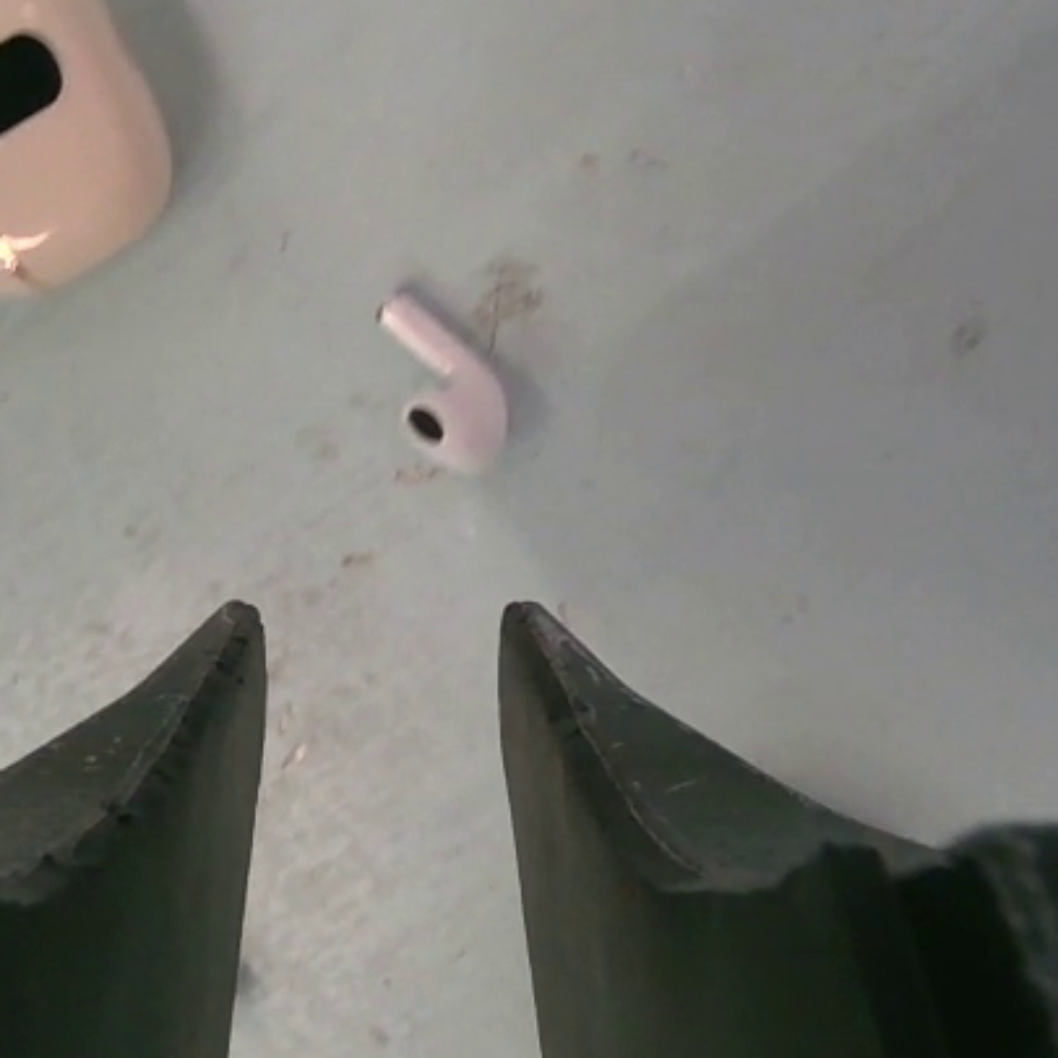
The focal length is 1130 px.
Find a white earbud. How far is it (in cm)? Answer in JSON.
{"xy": [452, 418], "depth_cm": 17.4}
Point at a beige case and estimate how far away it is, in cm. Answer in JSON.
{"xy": [29, 201], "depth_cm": 17.3}
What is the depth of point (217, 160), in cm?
18.9
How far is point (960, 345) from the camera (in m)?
0.172
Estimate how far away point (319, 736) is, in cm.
20.4
